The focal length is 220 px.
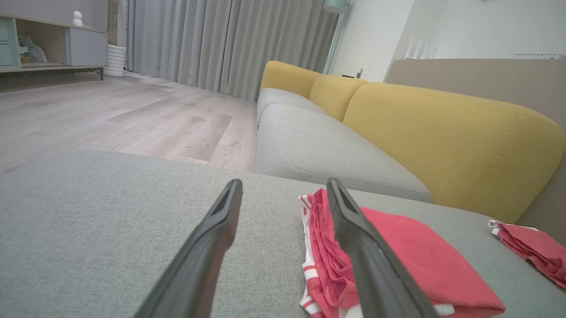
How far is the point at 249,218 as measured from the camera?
0.909ft

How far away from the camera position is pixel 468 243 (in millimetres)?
357

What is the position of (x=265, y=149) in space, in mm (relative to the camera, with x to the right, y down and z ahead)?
(-66, -74, 854)

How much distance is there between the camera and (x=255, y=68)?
3.371m

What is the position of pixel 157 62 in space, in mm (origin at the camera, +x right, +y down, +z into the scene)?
(-1883, -1597, 3184)

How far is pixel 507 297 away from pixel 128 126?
174.4 cm

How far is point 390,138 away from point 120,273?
1141mm

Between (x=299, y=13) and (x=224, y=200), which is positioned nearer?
(x=224, y=200)

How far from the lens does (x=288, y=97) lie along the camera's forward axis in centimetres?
200.1

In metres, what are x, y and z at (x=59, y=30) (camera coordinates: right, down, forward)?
(-1.857, -1.149, 1.664)

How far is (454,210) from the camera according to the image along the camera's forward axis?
0.517 metres

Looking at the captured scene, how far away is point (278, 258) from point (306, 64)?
12.039 feet

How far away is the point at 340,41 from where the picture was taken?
298.4 centimetres

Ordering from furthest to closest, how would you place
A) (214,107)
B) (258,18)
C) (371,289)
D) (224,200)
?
1. (258,18)
2. (214,107)
3. (224,200)
4. (371,289)

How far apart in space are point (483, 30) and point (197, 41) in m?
3.278

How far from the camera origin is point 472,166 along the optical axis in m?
0.663

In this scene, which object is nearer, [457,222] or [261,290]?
[261,290]

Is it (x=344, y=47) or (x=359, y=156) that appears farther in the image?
(x=344, y=47)

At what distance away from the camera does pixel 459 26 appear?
1443mm

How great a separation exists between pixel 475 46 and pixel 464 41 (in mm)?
114

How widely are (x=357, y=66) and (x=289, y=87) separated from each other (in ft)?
2.721

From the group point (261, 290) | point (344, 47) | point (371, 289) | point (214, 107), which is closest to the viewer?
point (371, 289)

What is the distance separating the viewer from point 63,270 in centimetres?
16.5
